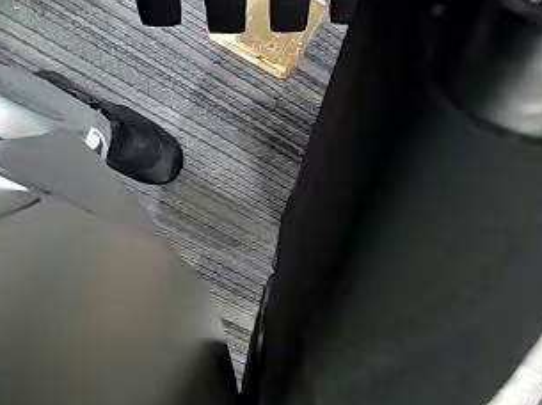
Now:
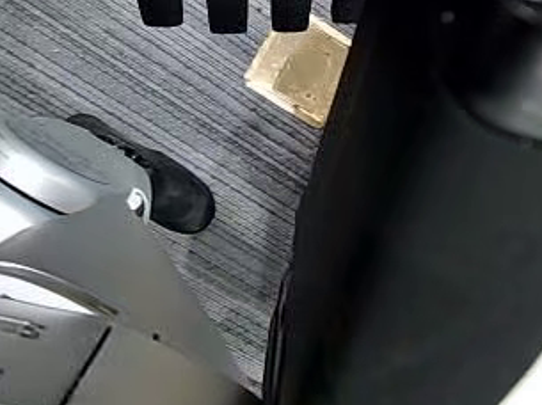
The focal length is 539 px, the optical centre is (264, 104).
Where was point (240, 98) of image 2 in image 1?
[204, 51]
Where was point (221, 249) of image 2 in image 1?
[191, 199]
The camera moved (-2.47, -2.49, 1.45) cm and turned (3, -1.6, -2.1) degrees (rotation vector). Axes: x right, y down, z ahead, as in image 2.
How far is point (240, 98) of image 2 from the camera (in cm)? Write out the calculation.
Same point in image 1: (204, 51)
Lens distortion: small
With the camera's turn undone = (204, 51) rotated by (-3, 1.6, 2.1) degrees = (221, 78)
Disparity in y = 78 - 98 = -20 px
Pixels from centre = 78 - 104 = -26 px
Depth = (focal length * move down - pixels from centre * move ahead) / disparity = (539 * (-2.49) - (-26) * 1.45) / (-20) = (-1342.11 - (-37.7)) / (-20) = -1304.41 / (-20) = 65.2 cm
